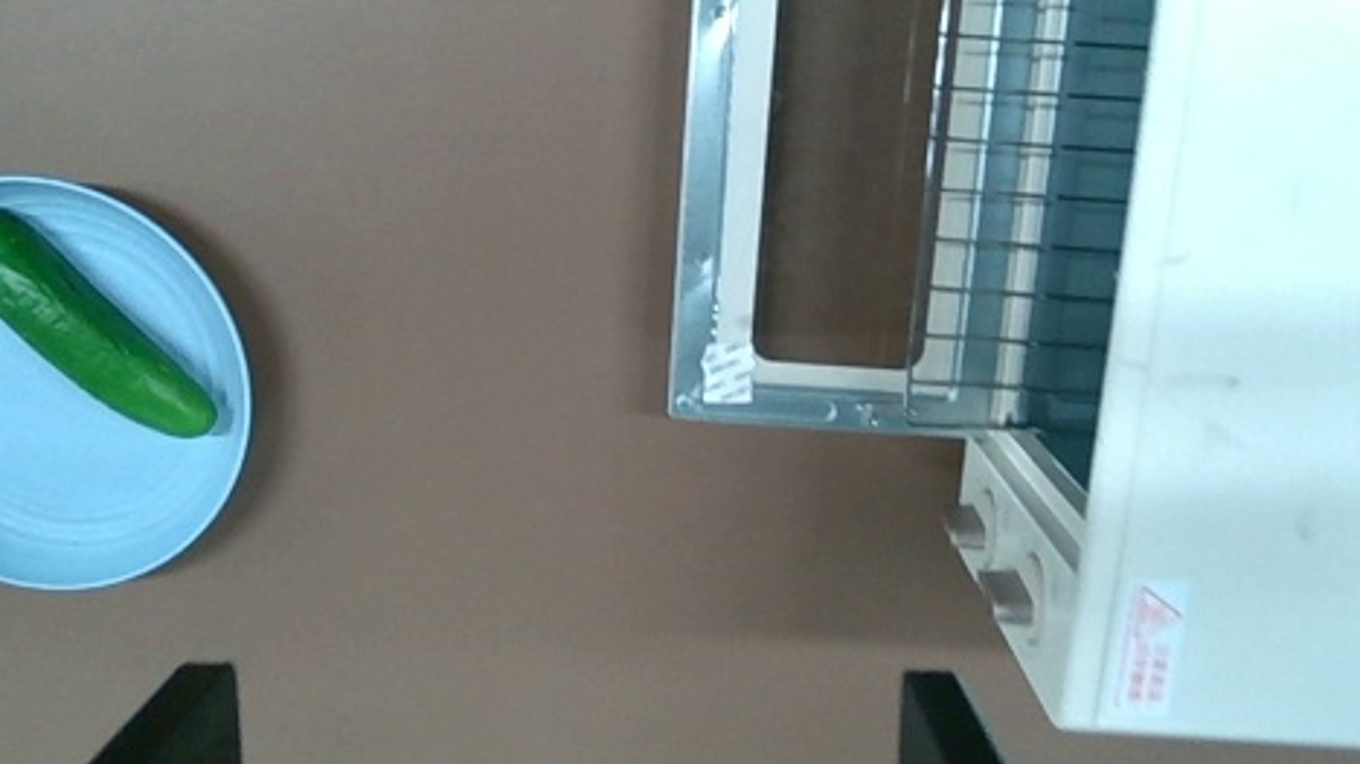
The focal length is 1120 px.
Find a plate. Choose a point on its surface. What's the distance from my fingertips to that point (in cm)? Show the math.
Where the fingertips would meet: pixel (591, 671), depth ≈ 15.5 cm
Plate: pixel (24, 480), depth ≈ 61.8 cm
Ahead = object depth - fingertip depth = 61.8 - 15.5 = 46.3 cm
Right of the fingertips ≈ -34.4 cm
Down from the fingertips ≈ 5.5 cm
Total distance = sqrt(ahead^2 + right^2 + down^2) = sqrt(46.3^2 + (-34.4)^2 + 5.5^2) = 57.9 cm
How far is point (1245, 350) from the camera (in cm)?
38.6
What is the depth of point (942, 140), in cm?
55.0
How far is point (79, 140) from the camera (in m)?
0.586
